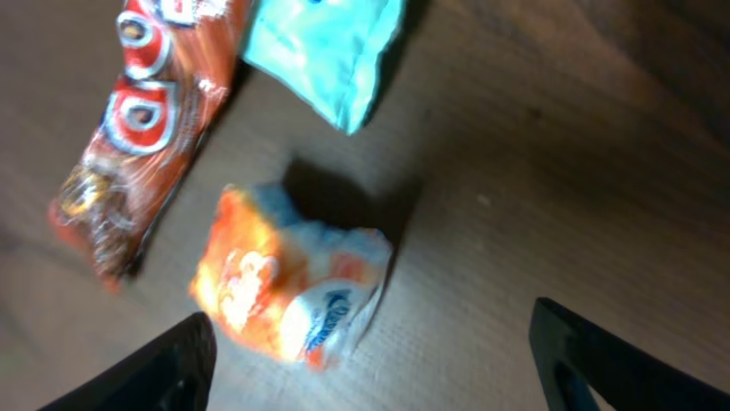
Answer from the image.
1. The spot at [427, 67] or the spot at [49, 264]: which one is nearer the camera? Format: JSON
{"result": "spot at [427, 67]"}
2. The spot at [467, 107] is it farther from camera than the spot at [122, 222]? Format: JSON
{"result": false}
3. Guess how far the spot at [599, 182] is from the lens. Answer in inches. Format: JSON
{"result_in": 5.1}
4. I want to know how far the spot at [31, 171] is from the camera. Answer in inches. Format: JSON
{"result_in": 7.3}
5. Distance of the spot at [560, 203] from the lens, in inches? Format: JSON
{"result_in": 5.2}
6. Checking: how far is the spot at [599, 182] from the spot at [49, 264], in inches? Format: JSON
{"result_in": 10.1}
